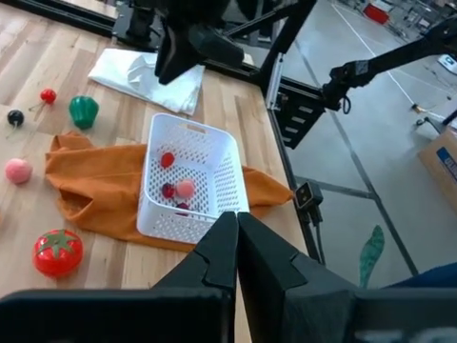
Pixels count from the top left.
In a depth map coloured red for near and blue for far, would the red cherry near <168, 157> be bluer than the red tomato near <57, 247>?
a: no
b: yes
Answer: b
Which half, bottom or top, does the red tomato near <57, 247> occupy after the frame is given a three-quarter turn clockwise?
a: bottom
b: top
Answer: a
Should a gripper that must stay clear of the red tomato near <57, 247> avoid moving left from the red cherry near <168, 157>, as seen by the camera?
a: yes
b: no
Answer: a
